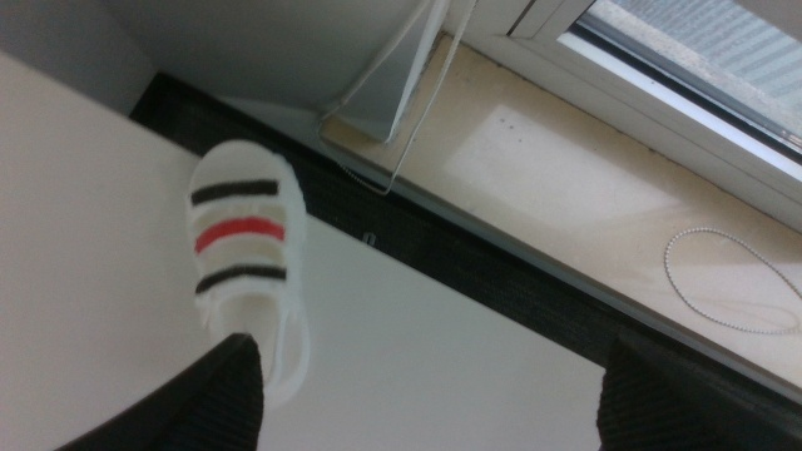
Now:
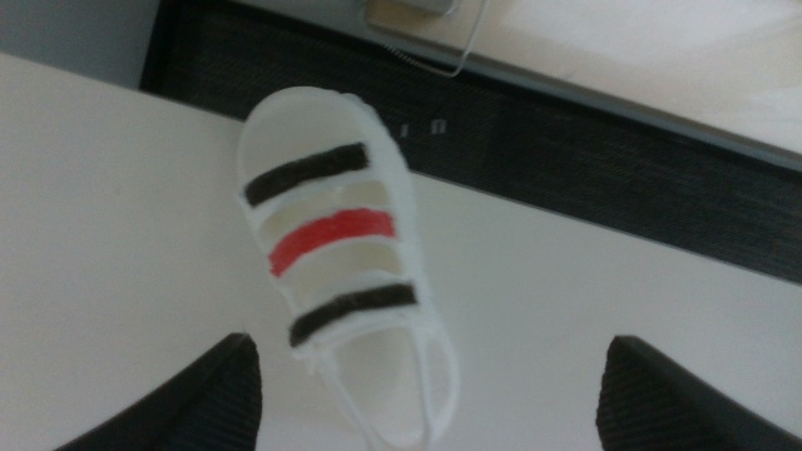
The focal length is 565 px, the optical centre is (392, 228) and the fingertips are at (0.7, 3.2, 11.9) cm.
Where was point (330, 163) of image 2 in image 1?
[252, 187]
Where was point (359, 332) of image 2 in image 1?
[243, 291]
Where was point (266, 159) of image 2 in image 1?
[211, 178]
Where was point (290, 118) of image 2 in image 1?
[233, 157]
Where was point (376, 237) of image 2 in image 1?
[271, 237]
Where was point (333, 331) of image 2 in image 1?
[227, 286]
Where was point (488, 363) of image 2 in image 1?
[336, 367]
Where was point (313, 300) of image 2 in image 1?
[218, 267]
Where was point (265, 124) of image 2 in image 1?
[216, 158]
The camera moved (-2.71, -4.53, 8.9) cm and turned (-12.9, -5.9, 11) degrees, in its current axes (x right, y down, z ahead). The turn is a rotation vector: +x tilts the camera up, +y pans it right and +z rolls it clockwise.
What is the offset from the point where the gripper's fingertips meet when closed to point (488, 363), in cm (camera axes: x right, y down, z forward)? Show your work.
In image 1: (336, 367)
Lens distortion: small
With the camera's turn undone = (336, 367) rotated by (12.9, 5.9, -11) degrees = (410, 240)
Disparity in y = 240 - 363 = -123 px
Pixels from centre = 240 - 228 = 12 px
Depth = (focal length * move down - pixels from centre * move ahead) / disparity = (565 * (-4.53) - 12 * 8.9) / (-123) = (-2559.45 - 106.8) / (-123) = -2666.25 / (-123) = 21.7 cm
Right of the camera = (x - centre x) * depth / focal length = (488 - 392) * 21.7 / 565 = 3.7 cm
Down from the camera = (y - centre y) * depth / focal length = (363 - 228) * 21.7 / 565 = 5.2 cm
Offset = (right, down, depth) - fingertips = (3.7, 5.2, 21.7) - (0.7, 3.2, 11.9) = (3.0, 2.0, 9.8) cm
Between the fingers? no
